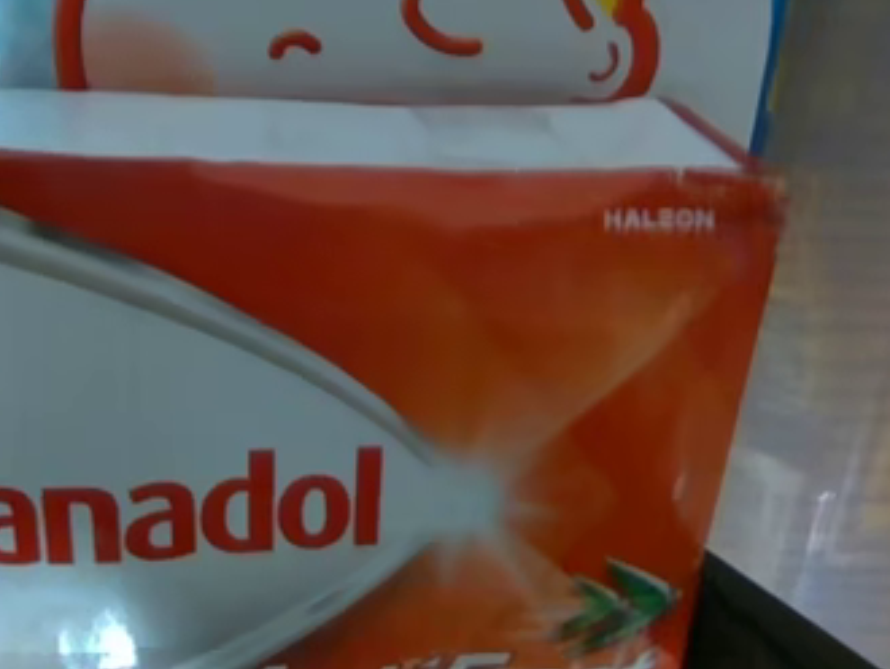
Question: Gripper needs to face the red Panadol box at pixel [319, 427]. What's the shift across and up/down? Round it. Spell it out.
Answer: left zero centimetres and up three centimetres

